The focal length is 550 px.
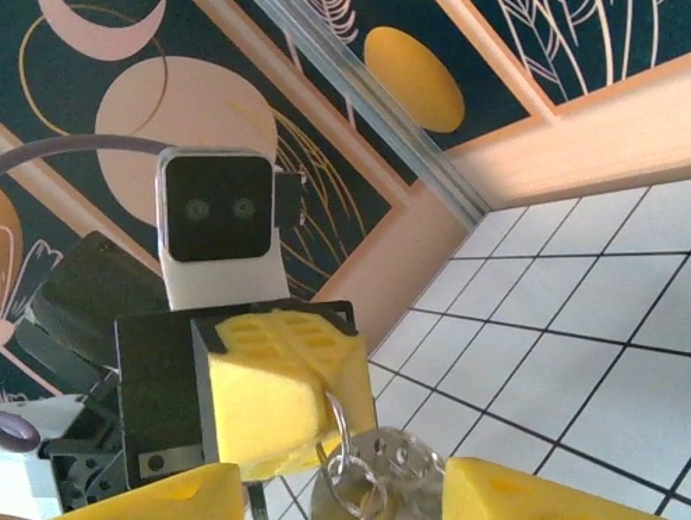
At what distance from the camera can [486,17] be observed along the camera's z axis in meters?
0.601

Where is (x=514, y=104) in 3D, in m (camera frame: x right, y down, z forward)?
(0.204, -0.187, 0.678)

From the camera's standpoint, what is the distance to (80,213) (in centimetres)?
73.9

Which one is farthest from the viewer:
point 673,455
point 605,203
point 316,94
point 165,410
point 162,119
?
point 316,94

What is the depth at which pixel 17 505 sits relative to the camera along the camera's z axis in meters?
0.295

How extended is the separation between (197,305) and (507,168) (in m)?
0.657

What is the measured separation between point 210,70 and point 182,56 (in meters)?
0.042

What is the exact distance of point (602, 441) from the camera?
0.394m

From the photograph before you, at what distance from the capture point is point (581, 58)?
55.7 cm

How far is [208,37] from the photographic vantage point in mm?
798

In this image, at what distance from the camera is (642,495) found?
34.1 cm

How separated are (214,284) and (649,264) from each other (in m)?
0.428

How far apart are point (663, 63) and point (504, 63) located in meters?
0.175

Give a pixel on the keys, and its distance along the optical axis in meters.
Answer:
(398,496), 0.122 meters

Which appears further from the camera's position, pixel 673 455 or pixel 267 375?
pixel 673 455

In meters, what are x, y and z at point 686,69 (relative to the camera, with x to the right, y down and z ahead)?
(0.295, -0.165, 0.490)

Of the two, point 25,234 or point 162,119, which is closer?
point 25,234

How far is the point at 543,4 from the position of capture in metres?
0.540

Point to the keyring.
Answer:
(337, 431)
